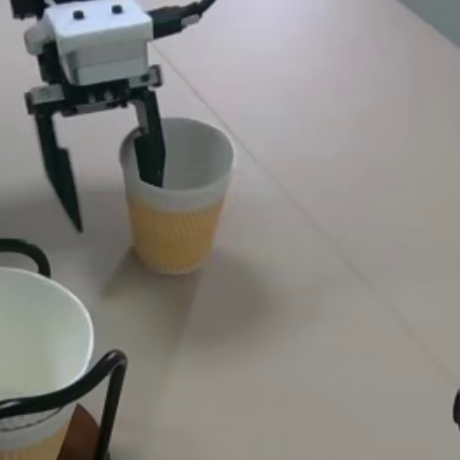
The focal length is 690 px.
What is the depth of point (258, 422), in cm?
42.0
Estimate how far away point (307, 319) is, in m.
0.487
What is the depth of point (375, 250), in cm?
55.6
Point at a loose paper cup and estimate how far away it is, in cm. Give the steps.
Position in the image: (176, 206)
Opposite edges: (177, 117), (177, 274)
Span in pixels = 274 − 117 = 157 px
True span ≈ 10.6 cm
Distance from the camera = focal length × true span / span in pixels = 690 × 10.6 / 157 = 46.6 cm
